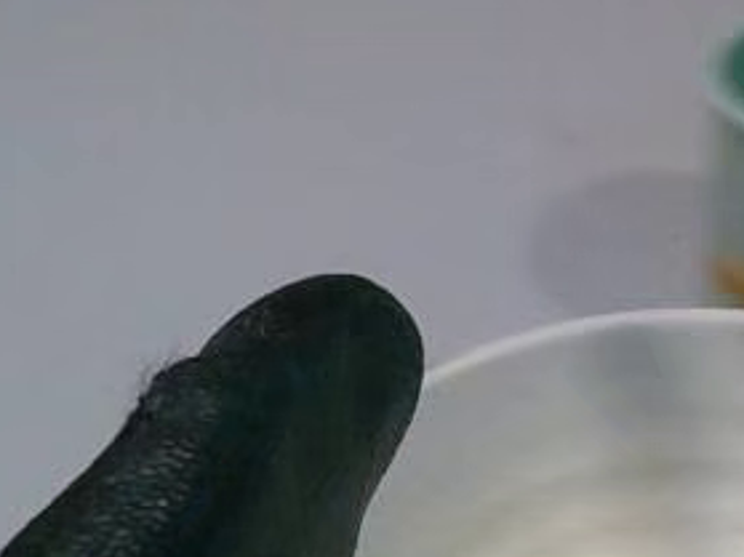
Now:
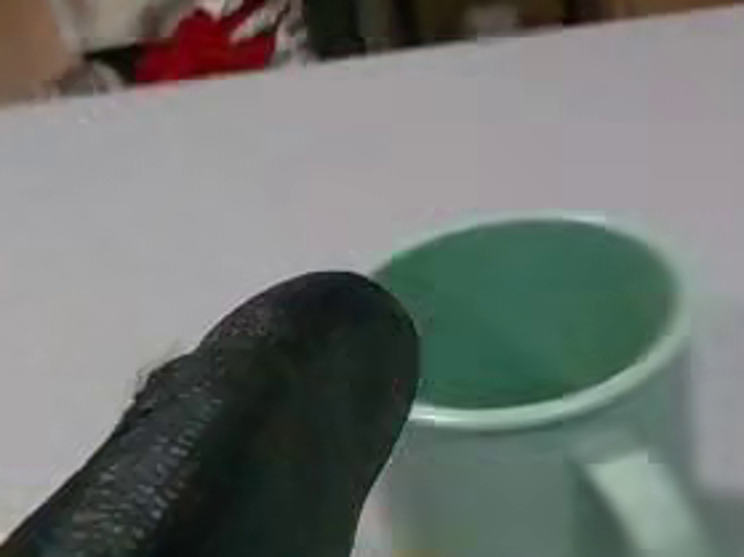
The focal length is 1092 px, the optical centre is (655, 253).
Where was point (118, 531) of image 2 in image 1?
on the gripper
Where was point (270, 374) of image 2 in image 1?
on the gripper
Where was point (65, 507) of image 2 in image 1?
on the gripper
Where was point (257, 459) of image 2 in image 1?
on the gripper
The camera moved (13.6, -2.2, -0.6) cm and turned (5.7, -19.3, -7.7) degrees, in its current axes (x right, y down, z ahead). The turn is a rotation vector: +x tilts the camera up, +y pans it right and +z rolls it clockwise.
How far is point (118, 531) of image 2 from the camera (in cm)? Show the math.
Same point in image 1: it moves with the camera, so can't triangulate
Depth: about 6.1 cm
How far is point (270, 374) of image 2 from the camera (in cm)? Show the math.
Same point in image 1: it moves with the camera, so can't triangulate
Depth: about 7.5 cm
